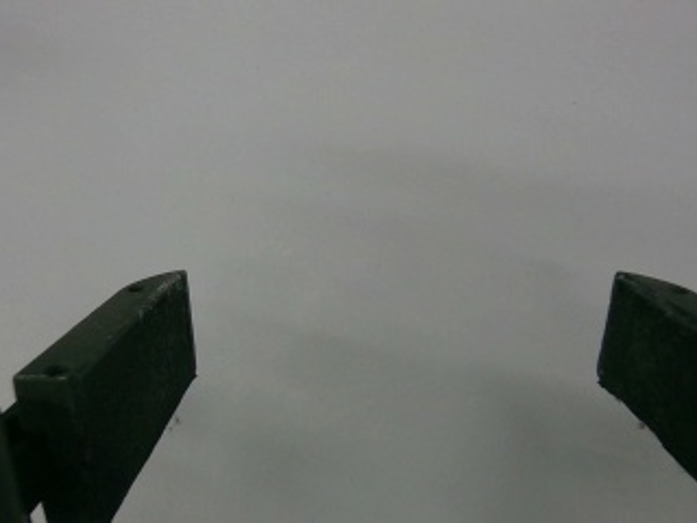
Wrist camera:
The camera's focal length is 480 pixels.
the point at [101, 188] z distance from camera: 16 centimeters
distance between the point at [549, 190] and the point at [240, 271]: 10 centimeters
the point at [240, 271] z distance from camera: 14 centimeters
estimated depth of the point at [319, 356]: 13 centimeters
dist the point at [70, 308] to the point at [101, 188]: 4 centimeters
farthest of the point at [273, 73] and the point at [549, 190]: The point at [273, 73]
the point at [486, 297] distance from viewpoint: 13 centimeters
